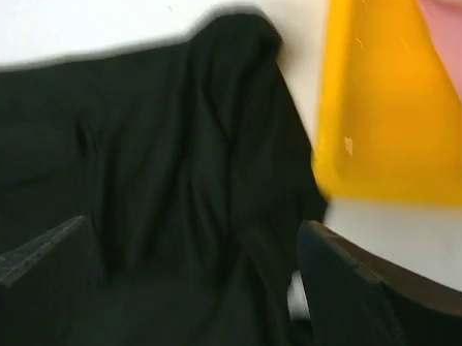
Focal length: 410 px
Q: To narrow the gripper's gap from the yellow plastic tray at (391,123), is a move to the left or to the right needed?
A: Right.
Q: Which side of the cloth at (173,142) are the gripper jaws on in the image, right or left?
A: Right.
